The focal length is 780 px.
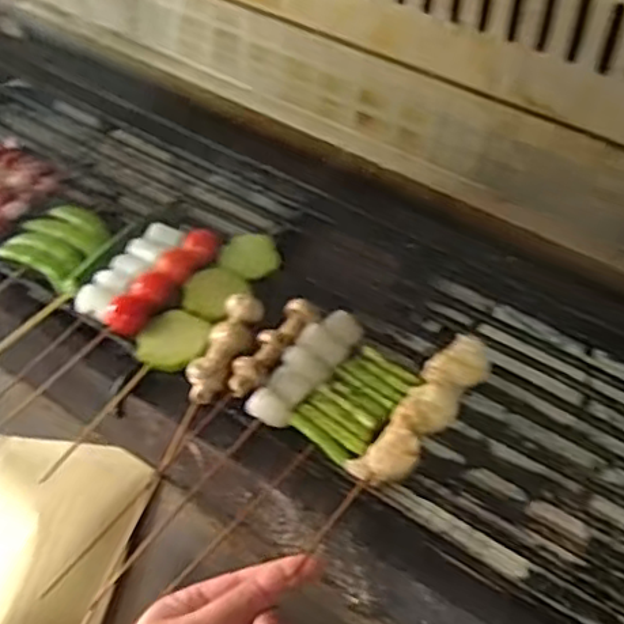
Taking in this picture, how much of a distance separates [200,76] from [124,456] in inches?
13.26

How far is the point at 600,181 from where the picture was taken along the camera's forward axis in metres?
0.537

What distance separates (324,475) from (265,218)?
0.866ft

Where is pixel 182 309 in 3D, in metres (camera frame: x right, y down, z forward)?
(-0.088, -0.002, 0.540)

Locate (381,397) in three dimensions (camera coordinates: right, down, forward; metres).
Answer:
(0.044, 0.055, 0.495)

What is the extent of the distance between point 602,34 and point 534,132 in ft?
0.296

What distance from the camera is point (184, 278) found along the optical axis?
55.9cm

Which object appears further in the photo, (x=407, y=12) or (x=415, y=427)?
(x=407, y=12)

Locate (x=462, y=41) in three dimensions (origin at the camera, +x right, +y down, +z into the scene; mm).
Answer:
(99, -176, 523)

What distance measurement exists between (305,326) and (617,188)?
0.231 meters

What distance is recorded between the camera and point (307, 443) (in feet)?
1.578

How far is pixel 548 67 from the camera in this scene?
1.632 ft

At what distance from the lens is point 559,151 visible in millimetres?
543

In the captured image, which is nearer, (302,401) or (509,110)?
(302,401)

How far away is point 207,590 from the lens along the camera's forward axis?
389mm

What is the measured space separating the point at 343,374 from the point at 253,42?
308 mm

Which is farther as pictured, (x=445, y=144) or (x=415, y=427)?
(x=445, y=144)

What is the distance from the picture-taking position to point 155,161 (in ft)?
2.271

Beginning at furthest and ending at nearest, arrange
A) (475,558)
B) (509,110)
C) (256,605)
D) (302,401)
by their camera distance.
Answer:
(509,110), (302,401), (475,558), (256,605)

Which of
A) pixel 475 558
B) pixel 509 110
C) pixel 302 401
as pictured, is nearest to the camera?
pixel 475 558

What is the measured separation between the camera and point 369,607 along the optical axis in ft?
1.788

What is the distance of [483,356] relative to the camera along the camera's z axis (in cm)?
50.3

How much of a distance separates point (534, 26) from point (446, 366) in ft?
0.705
